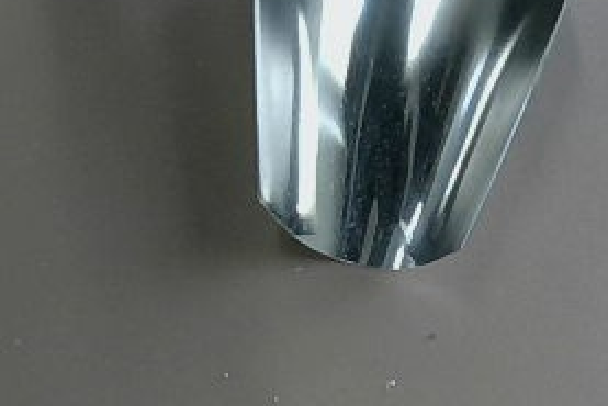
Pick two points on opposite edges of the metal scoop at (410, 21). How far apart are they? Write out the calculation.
Physical size ≈ 9.4 cm
Endpoints: (255, 21), (558, 21)
Size in the image = 558 - 255 = 303 px
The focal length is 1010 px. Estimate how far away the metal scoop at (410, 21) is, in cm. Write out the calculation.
Depth = focal length · physical size / size in the image = 1010 · 9.4 / 303 = 31.3 cm
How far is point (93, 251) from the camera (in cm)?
34.7
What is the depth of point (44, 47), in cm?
34.8
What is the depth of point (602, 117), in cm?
34.7
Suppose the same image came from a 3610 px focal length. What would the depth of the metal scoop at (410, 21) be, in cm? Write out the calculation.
Depth = focal length · physical size / size in the image = 3610 · 9.4 / 303 = 112.0 cm
